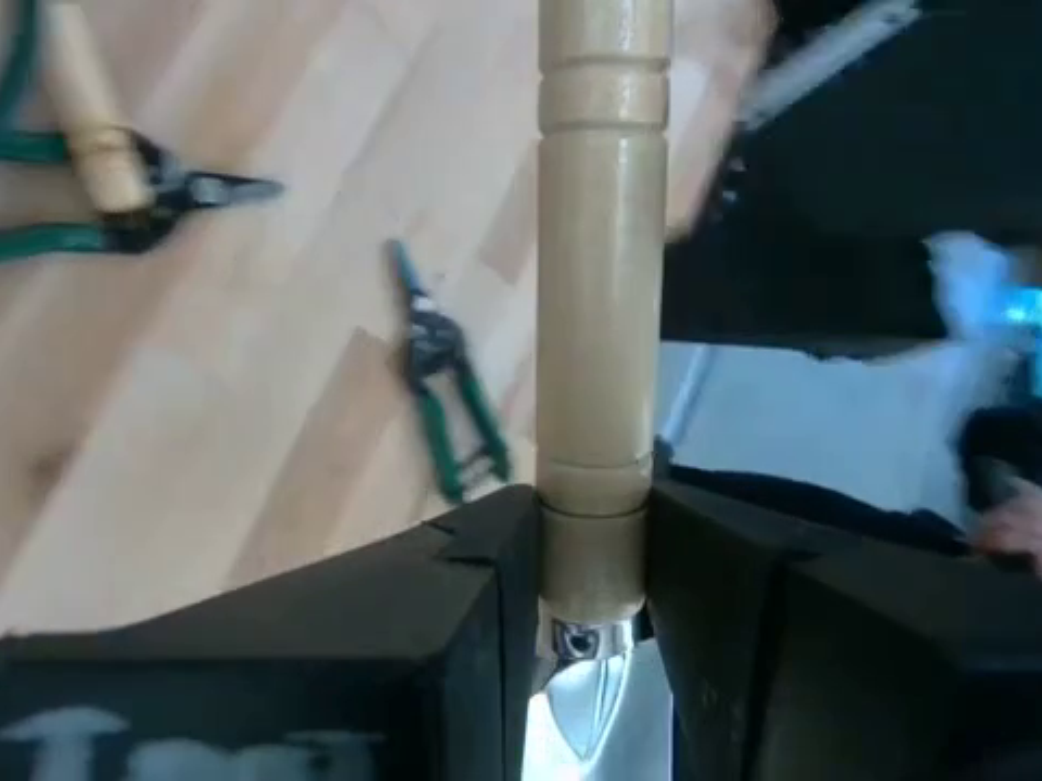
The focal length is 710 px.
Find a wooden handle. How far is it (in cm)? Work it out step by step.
Position in the image: (83, 94)
Edge pixels: (60, 120), (114, 99)
Size in the image = sqrt((114 - 60)^2 + (120 - 99)^2) = 58 px
Real size ≈ 1.9 cm
Depth = focal length * real size / size in the image = 710 * 1.9 / 58 = 23.3 cm
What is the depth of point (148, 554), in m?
0.308
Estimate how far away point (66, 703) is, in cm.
3.7
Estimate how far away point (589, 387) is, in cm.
9.2
